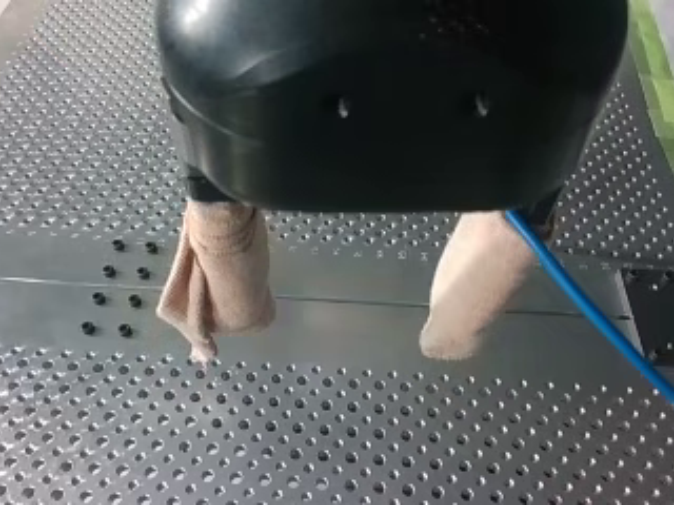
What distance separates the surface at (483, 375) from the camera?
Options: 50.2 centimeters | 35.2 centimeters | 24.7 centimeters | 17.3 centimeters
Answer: 50.2 centimeters
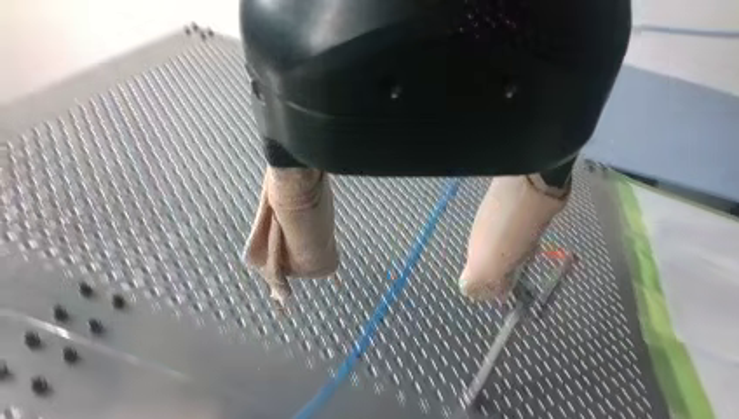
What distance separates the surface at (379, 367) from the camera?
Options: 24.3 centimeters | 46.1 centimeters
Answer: 46.1 centimeters
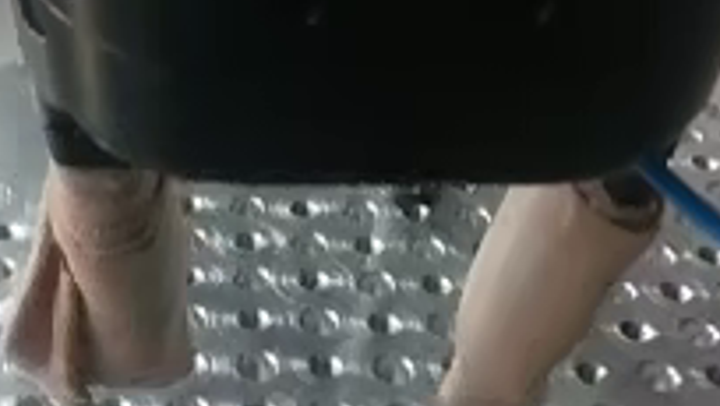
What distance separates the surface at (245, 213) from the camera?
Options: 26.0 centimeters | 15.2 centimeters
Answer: 26.0 centimeters
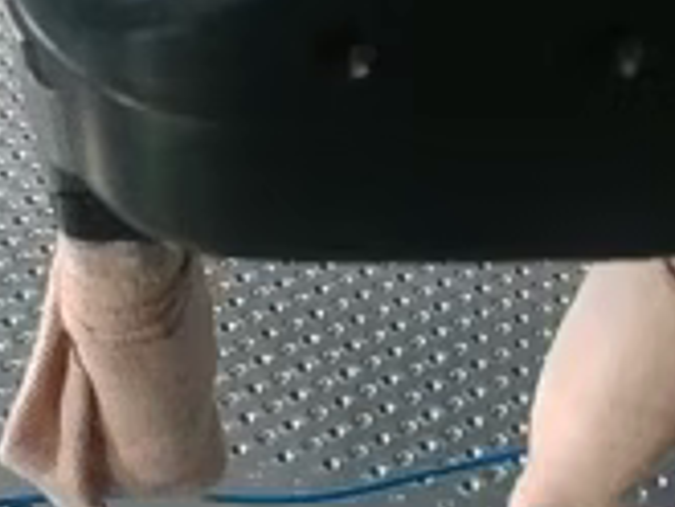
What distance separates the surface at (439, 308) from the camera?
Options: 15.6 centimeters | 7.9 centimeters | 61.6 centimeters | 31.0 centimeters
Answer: 61.6 centimeters
